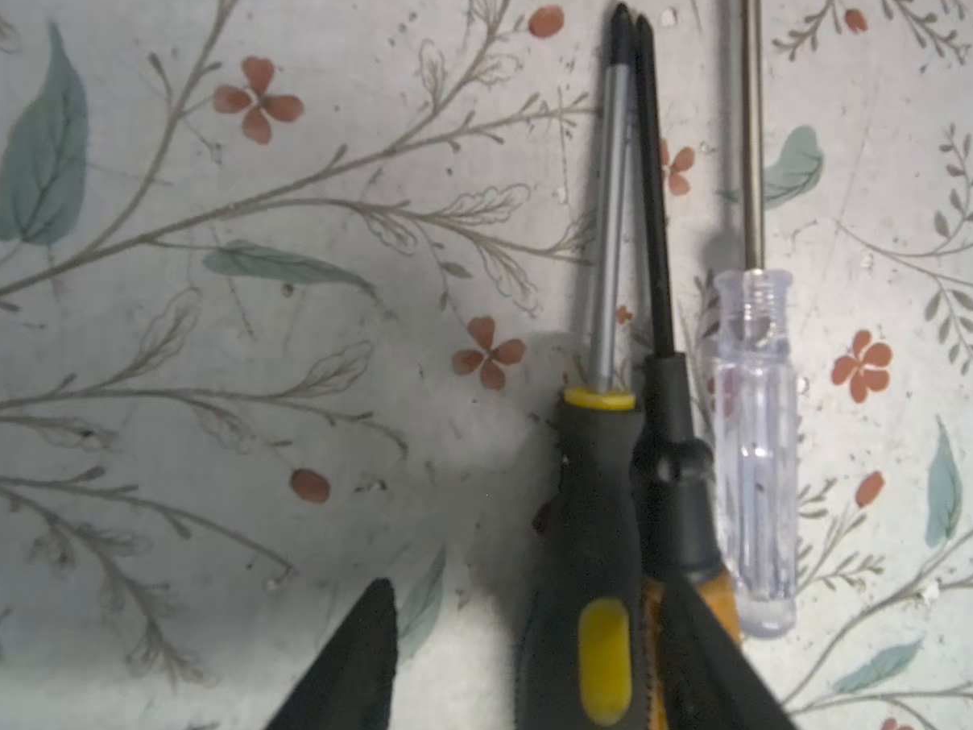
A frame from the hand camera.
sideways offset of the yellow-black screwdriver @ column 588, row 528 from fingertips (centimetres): 1.3 to the right
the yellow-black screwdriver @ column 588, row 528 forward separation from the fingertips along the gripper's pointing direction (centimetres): 1.3
